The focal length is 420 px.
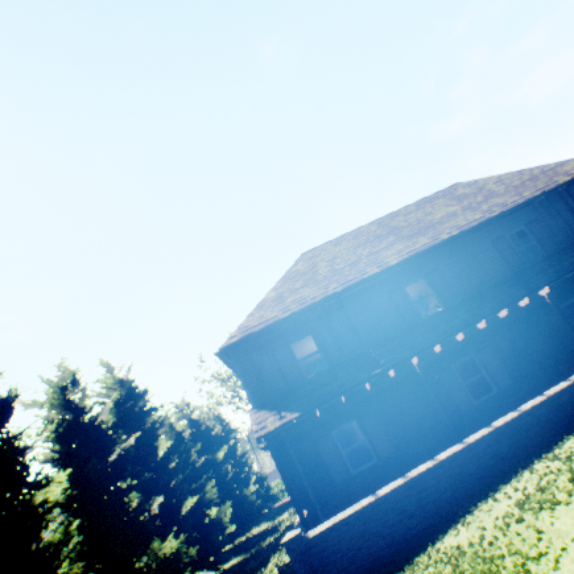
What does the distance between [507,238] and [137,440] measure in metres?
19.1

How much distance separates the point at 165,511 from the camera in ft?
66.0

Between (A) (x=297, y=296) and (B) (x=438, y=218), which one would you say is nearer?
(A) (x=297, y=296)

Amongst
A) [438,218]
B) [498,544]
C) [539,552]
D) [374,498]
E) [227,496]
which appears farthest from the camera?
[227,496]

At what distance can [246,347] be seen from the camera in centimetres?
1597

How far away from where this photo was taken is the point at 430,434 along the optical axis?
14.4 metres

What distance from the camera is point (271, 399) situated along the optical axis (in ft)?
50.0

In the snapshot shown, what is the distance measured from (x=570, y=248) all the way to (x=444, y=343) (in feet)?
24.2

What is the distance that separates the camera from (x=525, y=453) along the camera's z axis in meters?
9.40

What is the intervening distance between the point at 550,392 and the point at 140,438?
60.5ft

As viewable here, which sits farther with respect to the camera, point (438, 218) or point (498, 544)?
point (438, 218)

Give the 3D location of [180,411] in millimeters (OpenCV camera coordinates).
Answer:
(-8213, 9769, 34074)

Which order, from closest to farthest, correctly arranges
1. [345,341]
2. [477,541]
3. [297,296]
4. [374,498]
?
1. [477,541]
2. [374,498]
3. [345,341]
4. [297,296]

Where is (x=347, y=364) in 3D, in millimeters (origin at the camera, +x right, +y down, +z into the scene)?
(2265, 2846, 15217)

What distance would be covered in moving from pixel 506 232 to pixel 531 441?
10.1 metres

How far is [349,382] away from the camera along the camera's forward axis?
561 inches

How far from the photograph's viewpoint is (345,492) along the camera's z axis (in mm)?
13966

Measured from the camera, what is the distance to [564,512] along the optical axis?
6.17 m

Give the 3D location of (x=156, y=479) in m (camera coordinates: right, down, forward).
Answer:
(-6.24, 9.39, 21.23)

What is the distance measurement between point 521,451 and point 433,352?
3.90 m

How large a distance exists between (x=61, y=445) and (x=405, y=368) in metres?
12.7

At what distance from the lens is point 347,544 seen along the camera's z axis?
908cm

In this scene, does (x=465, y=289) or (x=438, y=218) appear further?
(x=438, y=218)
